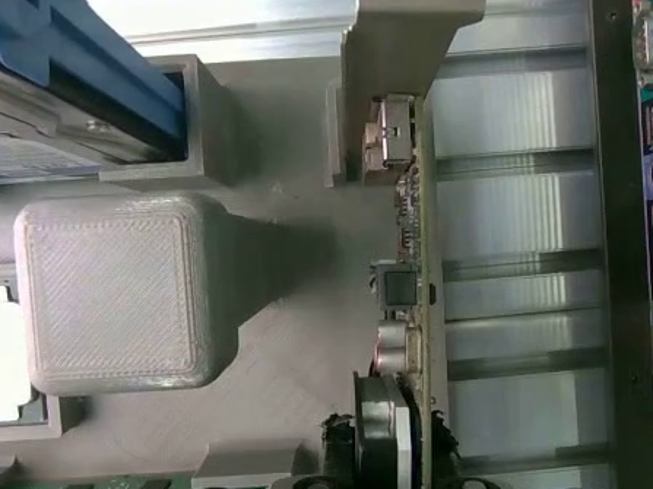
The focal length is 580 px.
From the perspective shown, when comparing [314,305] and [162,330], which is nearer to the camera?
[162,330]

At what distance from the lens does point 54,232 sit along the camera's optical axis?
0.084m

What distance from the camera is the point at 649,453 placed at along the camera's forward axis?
20.6 cm

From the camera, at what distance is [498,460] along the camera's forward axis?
226mm

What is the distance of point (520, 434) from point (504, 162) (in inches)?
4.32

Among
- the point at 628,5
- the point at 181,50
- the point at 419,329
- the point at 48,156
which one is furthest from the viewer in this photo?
the point at 181,50

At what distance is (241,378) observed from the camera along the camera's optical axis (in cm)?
22.4

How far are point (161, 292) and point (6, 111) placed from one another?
0.064m

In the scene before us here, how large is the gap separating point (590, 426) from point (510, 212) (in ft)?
0.306

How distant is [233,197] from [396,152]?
0.108 metres

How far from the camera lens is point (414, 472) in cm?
11.9

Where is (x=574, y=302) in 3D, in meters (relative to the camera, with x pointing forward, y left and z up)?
(0.224, -0.100, -0.023)

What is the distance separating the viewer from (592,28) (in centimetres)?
20.8

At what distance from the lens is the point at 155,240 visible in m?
0.083

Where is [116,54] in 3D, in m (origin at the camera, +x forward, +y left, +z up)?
(0.136, 0.048, 0.044)

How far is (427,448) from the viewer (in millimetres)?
120

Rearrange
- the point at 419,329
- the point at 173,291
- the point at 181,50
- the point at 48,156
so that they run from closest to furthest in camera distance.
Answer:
the point at 173,291, the point at 419,329, the point at 48,156, the point at 181,50

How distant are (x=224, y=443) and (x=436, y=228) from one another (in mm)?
119

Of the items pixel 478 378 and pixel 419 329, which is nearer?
pixel 419 329

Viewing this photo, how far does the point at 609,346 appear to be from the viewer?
8.26 inches

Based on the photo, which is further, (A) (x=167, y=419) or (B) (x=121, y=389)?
(A) (x=167, y=419)

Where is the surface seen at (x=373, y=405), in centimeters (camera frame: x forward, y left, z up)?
(12.5, -1.0, -3.5)

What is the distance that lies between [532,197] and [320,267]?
8.8cm
